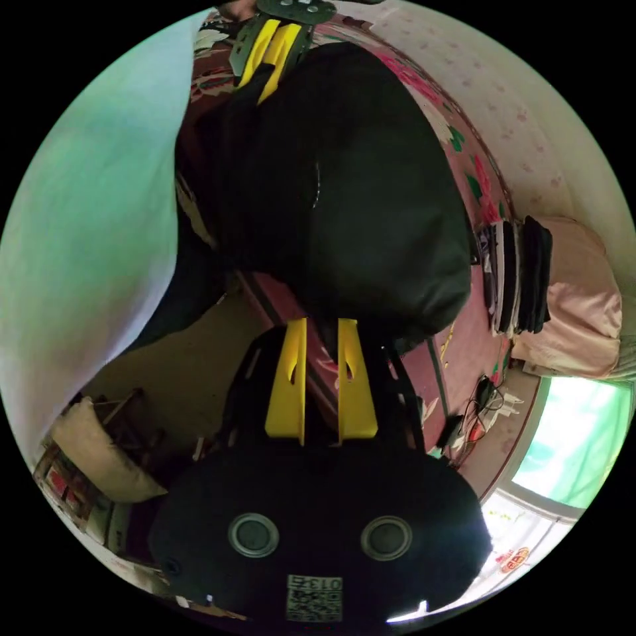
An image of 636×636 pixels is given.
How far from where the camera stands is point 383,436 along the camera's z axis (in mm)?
57

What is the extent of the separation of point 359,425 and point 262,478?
37 mm

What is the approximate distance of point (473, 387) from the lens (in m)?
0.503

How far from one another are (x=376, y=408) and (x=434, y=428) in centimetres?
55.7

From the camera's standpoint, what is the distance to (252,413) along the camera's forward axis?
2.53 inches

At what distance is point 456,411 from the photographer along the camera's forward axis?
1.546 ft

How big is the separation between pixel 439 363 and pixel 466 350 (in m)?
0.150

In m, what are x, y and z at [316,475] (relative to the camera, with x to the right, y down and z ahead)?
(-0.001, 0.043, 0.042)

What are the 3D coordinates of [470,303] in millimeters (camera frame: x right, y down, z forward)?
(431, -58, 424)

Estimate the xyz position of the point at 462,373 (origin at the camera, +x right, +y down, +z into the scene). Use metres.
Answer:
(0.424, 0.150, 0.445)

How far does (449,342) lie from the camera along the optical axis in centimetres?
39.0

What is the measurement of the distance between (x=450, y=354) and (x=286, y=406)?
0.484 metres

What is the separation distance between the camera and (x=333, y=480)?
0.132 feet

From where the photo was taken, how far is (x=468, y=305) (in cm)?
41.9

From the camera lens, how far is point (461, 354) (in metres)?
0.426

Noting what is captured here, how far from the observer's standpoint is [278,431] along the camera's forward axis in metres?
0.058

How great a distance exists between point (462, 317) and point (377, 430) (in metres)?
0.505

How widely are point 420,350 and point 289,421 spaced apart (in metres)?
0.359
